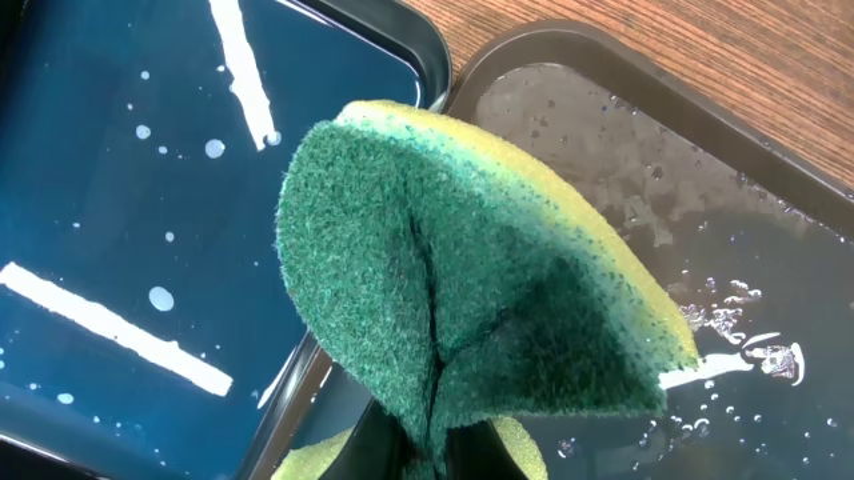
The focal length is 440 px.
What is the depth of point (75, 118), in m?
0.19
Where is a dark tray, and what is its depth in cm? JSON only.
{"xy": [747, 267], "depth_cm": 21.9}
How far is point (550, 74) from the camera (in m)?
0.20
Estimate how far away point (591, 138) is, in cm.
20.6
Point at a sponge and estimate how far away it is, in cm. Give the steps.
Position in the image: (454, 294)
Opposite edges: (363, 386), (573, 188)
Apparent span = √((573 - 363)² + (386 - 188)²) = 289 px
Physical span ≈ 5.0 cm
Distance from the camera = focal length · physical span / apparent span = 440 · 5.0 / 289 = 7.6 cm
